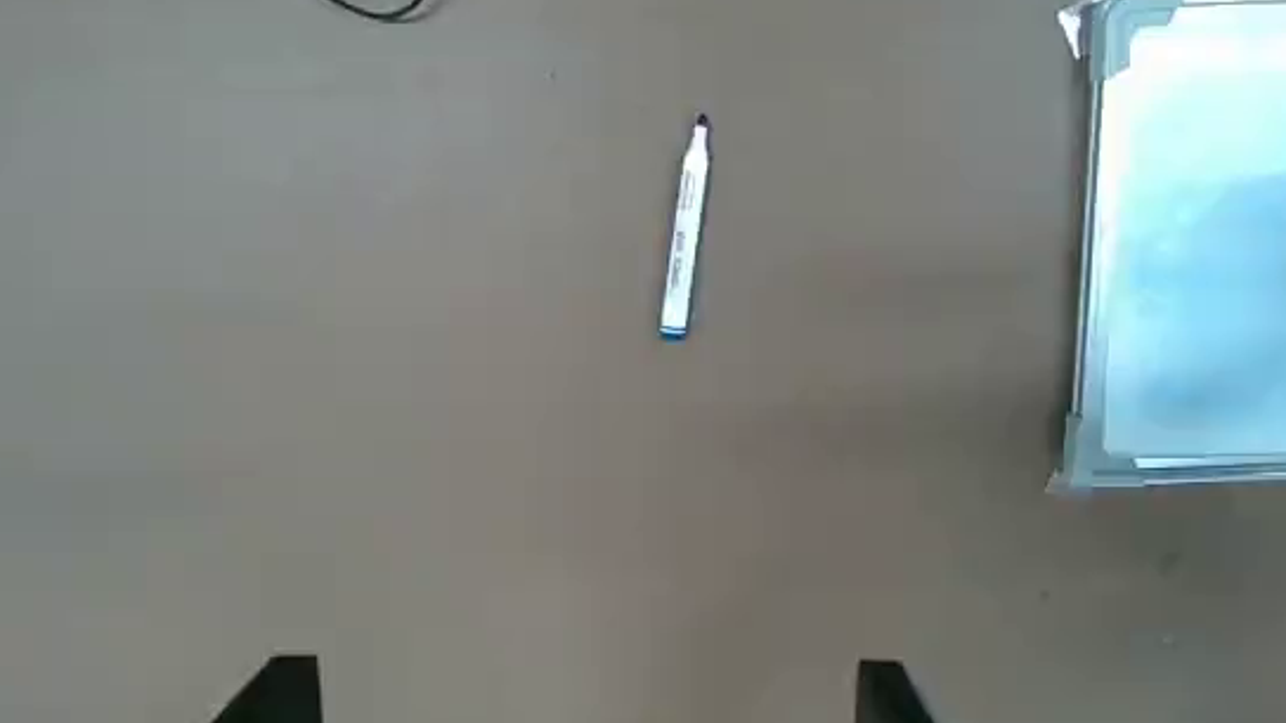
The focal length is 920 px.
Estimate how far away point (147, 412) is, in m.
0.602
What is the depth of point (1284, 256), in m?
0.560
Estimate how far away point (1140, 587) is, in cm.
61.2
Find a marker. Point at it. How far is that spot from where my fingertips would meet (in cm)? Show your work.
Where the fingertips would meet: at (593, 674), depth ≈ 15.6 cm
Marker: at (686, 230), depth ≈ 56.4 cm
Forward = object depth − fingertip depth = 56.4 − 15.6 = 40.8 cm
Right of the fingertips ≈ 3.5 cm
Down from the fingertips ≈ -14.1 cm
Straight-line distance = √(forward² + right² + down²) = √(40.8² + 3.5² + (-14.1)²) = 43.3 cm
